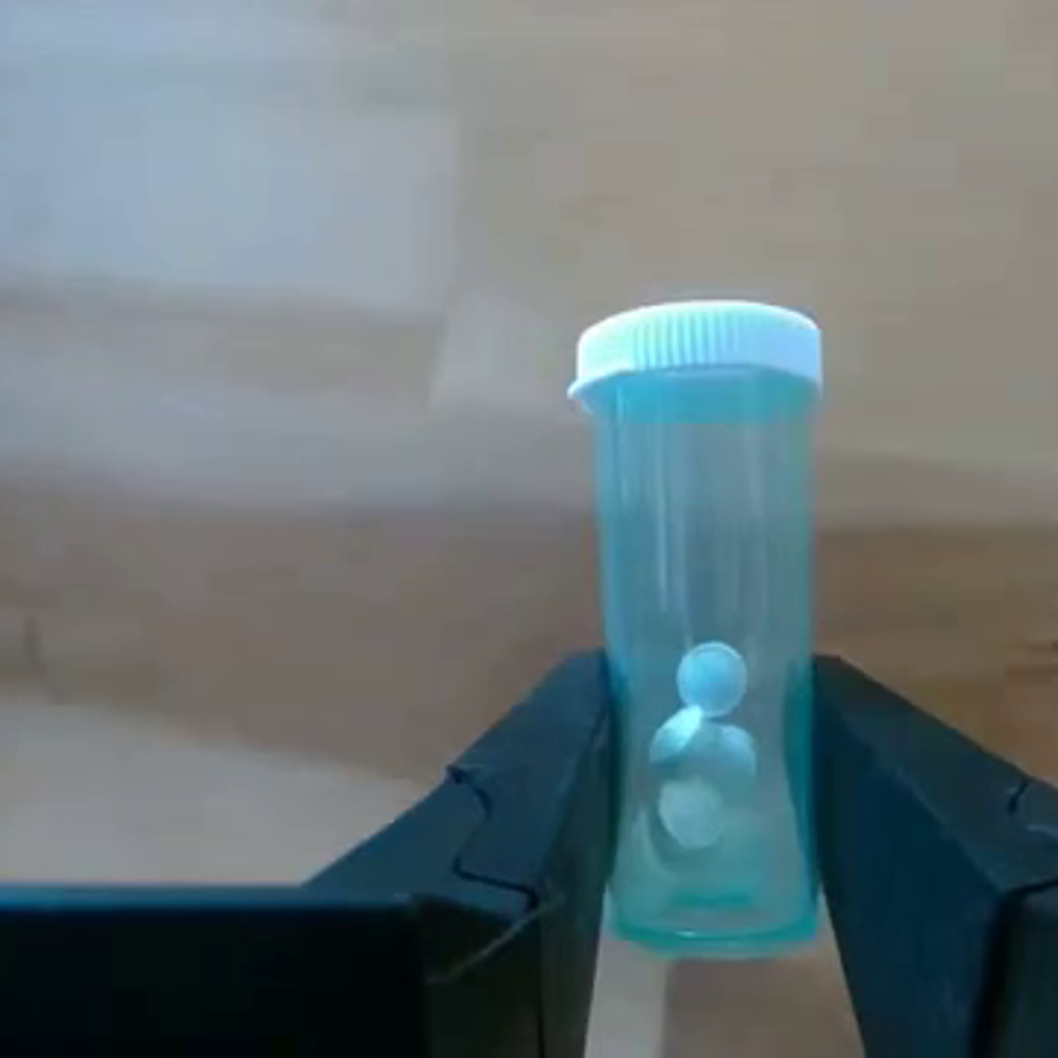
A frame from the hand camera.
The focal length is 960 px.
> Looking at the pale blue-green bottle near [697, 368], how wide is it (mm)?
Roughly 22 millimeters.
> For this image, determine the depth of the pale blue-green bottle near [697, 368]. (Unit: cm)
Roughly 9.9 centimeters.
